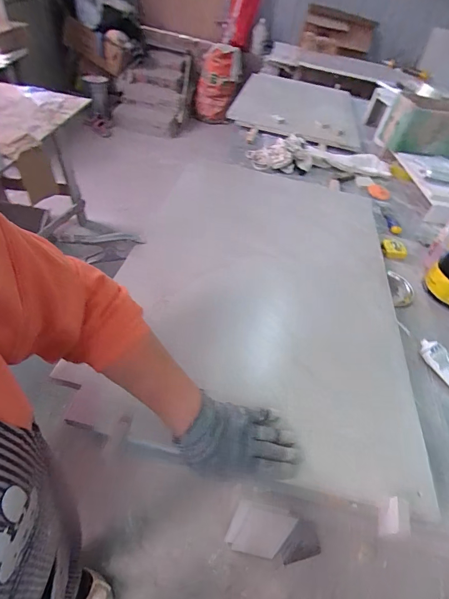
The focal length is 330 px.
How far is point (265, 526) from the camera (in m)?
1.125
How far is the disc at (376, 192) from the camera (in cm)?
114.2
